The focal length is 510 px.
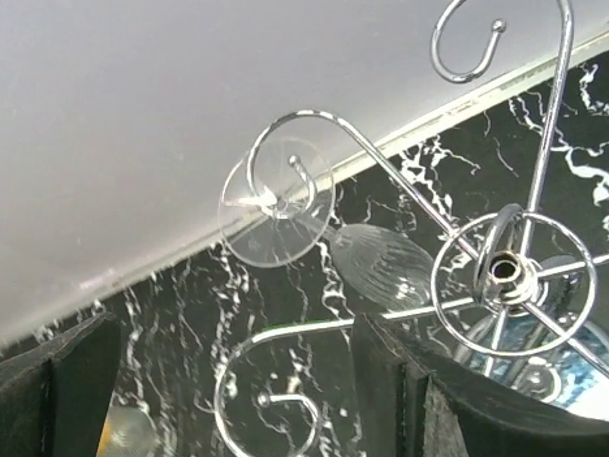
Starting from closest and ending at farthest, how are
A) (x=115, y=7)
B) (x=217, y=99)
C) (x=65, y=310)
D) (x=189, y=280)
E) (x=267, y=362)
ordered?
(x=115, y=7) < (x=217, y=99) < (x=267, y=362) < (x=189, y=280) < (x=65, y=310)

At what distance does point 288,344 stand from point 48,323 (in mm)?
411

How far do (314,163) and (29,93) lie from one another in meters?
0.35

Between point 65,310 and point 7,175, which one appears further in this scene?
point 65,310

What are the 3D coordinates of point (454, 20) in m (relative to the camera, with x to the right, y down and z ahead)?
(0.146, -0.203, 0.529)

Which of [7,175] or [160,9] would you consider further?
[7,175]

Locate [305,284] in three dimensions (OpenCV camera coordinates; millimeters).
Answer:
(0, 65, 594)

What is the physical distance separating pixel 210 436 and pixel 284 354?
0.13 metres

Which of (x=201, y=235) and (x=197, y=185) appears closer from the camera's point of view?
(x=197, y=185)

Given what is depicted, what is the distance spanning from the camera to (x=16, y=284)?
0.69 m

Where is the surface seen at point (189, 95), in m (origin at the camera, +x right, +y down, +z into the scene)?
(-0.115, -0.132, 0.512)

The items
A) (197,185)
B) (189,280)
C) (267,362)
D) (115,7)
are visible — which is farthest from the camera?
(189,280)

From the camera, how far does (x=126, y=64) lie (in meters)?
0.46

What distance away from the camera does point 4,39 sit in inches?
16.15

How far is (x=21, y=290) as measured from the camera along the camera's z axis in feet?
2.32

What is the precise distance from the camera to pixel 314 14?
0.48 meters

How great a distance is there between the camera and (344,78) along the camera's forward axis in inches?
21.64

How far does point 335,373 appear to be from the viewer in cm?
53.9

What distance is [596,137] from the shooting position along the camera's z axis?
0.53m

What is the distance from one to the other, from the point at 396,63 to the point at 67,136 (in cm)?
34.7

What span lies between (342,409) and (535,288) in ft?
1.22

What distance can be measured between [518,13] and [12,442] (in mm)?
589

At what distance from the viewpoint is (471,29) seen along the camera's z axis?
0.54m
